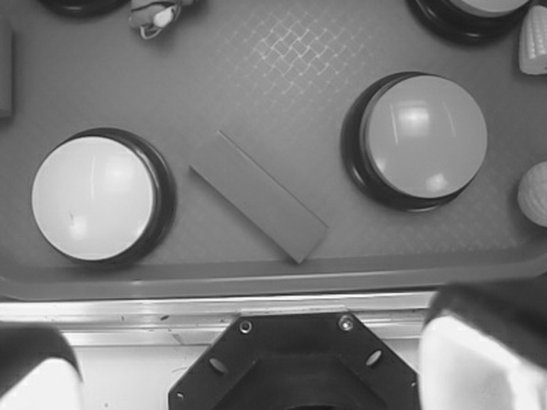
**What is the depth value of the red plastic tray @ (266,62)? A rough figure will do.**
~0.29 metres

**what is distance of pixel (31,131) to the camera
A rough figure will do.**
~0.29 metres

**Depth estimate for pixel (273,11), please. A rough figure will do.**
~0.30 metres

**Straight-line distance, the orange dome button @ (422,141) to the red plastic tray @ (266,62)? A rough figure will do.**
~0.11 metres

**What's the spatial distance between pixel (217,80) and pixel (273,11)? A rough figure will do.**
~0.06 metres

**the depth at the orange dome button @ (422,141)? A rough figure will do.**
~0.26 metres

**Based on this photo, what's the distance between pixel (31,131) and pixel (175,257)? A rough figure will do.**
~0.13 metres

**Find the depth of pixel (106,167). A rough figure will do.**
~0.26 metres

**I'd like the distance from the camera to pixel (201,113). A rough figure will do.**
~0.29 metres

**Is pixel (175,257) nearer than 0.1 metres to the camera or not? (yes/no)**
No

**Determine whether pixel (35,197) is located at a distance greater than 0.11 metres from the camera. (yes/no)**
Yes

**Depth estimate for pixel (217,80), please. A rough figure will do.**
~0.29 metres

